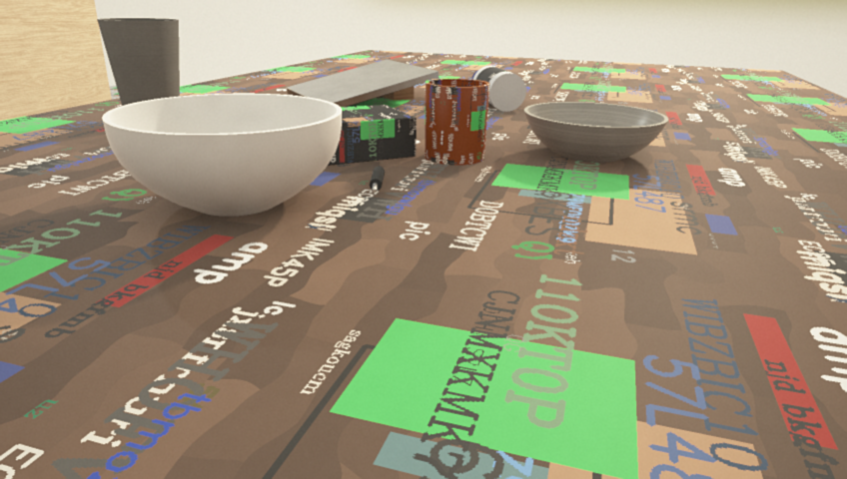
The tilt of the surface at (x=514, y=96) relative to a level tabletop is 90 deg.
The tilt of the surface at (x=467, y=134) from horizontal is 89 deg.
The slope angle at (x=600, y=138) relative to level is 63 deg.
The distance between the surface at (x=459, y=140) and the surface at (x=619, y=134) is 5 inches.
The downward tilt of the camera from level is 22 deg.
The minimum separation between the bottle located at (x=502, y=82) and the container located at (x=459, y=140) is 8 inches.
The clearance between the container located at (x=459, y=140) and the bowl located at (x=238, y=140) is 4 inches.
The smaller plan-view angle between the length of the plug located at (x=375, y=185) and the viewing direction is 0 deg.
